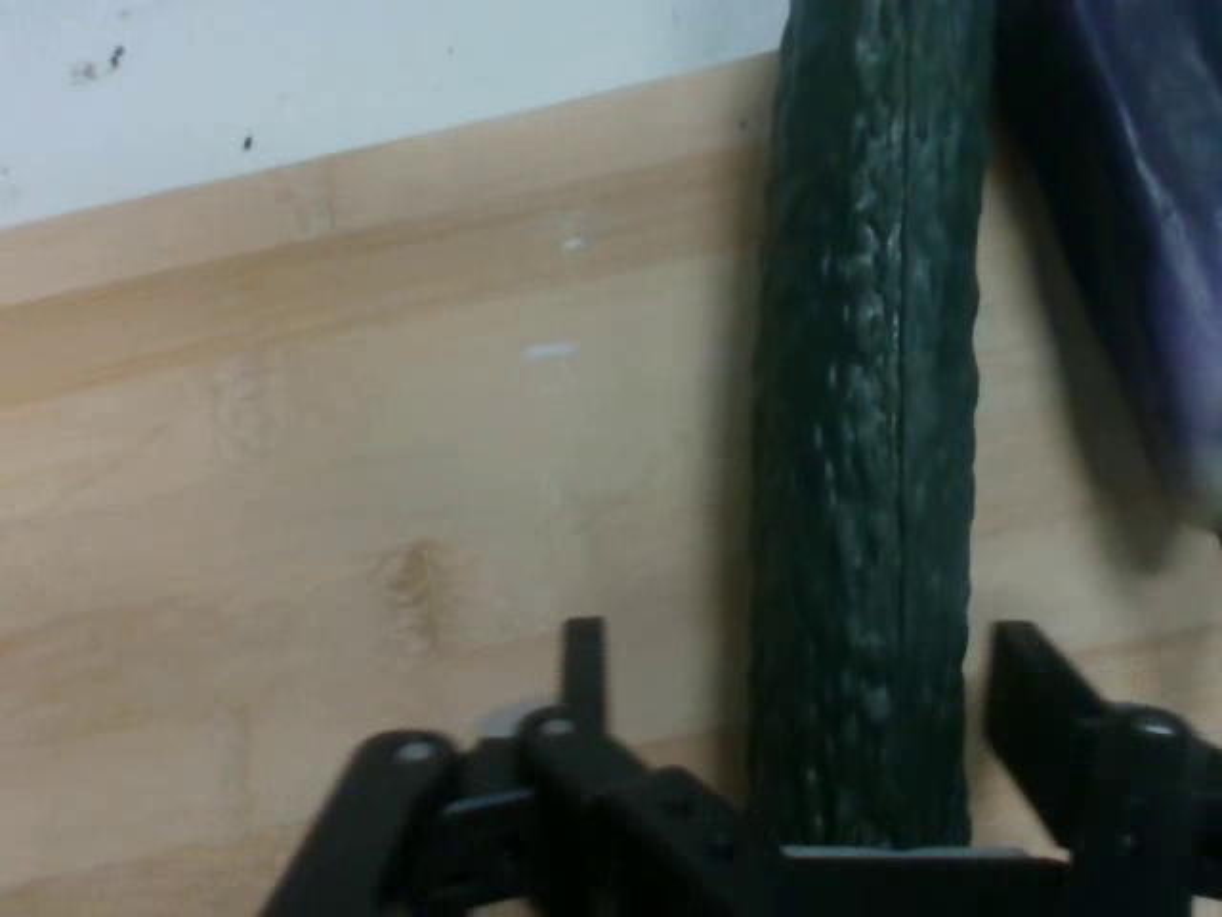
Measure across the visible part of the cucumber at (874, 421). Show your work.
Physical size: about 3.6 cm
Edge pixels: (752, 418), (971, 424)
Apparent size = sqrt((971 - 752)^2 + (424 - 418)^2) = 219 px
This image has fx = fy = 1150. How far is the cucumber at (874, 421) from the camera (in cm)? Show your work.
Depth = focal length * physical size / apparent size = 1150 * 3.6 / 219 = 18.9 cm
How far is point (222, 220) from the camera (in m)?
0.244
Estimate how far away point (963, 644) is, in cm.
18.6
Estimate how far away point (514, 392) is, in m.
0.232
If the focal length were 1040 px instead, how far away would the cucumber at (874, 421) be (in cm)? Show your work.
Depth = focal length * physical size / apparent size = 1040 * 3.6 / 219 = 17.1 cm
